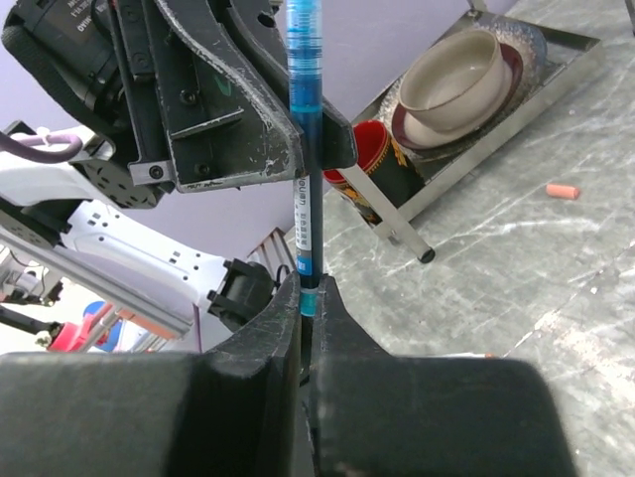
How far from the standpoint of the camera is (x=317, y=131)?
116 millimetres

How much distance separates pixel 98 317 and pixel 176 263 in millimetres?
1013

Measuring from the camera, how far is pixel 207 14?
145 mm

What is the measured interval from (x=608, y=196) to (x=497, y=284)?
0.457 ft

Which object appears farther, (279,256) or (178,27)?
(279,256)

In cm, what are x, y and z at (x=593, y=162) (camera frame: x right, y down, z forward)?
(29.4, -8.1, 42.2)

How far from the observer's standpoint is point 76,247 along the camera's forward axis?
0.471 metres

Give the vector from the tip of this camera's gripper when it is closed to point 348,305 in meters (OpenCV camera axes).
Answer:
(0.039, 0.079, 0.405)

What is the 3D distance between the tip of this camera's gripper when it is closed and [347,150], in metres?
0.056

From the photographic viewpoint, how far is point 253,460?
56mm

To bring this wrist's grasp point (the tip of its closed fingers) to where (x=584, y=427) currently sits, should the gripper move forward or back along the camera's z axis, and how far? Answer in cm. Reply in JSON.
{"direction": "forward", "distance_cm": 14.5}

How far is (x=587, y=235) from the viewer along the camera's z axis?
0.381 m

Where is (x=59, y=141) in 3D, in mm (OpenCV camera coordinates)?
(-237, -85, 344)

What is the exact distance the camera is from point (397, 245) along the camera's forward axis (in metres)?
0.559

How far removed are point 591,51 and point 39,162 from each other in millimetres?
612

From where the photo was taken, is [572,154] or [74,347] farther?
[74,347]

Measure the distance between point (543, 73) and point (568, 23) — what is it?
6.53 inches

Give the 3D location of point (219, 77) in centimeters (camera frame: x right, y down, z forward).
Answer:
(-3.9, -5.9, 14.4)

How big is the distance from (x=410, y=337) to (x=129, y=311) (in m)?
0.614

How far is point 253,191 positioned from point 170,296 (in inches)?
11.44

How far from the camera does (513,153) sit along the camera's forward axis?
0.511m

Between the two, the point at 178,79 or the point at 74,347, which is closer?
the point at 178,79

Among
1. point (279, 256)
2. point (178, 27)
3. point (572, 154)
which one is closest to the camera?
point (178, 27)

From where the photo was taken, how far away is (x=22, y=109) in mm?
615

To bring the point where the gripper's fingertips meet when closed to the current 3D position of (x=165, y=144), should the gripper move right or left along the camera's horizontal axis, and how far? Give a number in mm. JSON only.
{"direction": "left", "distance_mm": 66}

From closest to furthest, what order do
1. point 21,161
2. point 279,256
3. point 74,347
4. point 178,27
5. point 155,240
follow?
point 178,27, point 21,161, point 155,240, point 279,256, point 74,347

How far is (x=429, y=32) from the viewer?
742mm
